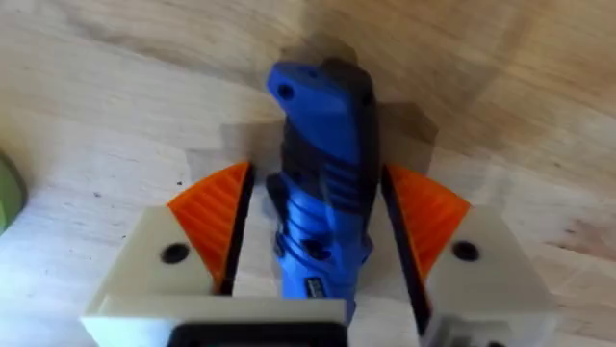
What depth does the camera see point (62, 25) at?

149mm

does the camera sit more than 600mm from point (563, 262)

no

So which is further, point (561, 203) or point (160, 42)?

point (561, 203)

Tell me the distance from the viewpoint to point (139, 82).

165mm

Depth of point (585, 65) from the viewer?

168mm

